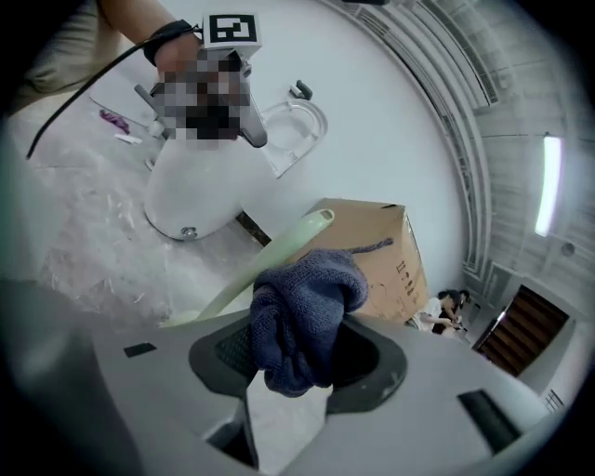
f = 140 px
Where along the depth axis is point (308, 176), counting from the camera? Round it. about 41 inches
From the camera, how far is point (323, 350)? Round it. about 3 inches
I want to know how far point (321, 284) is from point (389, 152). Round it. about 60 inches
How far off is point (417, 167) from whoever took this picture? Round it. about 45 inches
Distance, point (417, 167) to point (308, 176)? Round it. about 49 inches
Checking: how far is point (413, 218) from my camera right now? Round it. about 51 inches
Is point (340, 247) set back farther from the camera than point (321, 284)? yep
